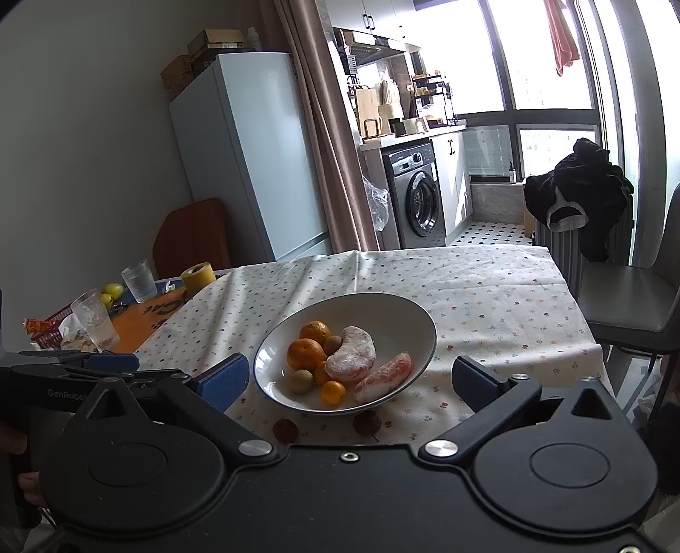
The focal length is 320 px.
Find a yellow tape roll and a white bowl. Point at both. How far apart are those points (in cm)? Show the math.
Yellow tape roll: pixel (196, 277), depth ~ 68.1 cm
White bowl: pixel (398, 325), depth ~ 38.3 cm
Gap across the image ~ 41.9 cm
Depth gap = 68.1 - 38.3 = 29.8 cm
Straight-line distance = sqrt(gap across the image**2 + depth gap**2) = sqrt(41.9**2 + 29.8**2) = 51.4 cm
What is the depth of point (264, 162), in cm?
114.5
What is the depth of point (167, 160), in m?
1.29
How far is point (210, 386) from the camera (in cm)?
9.4
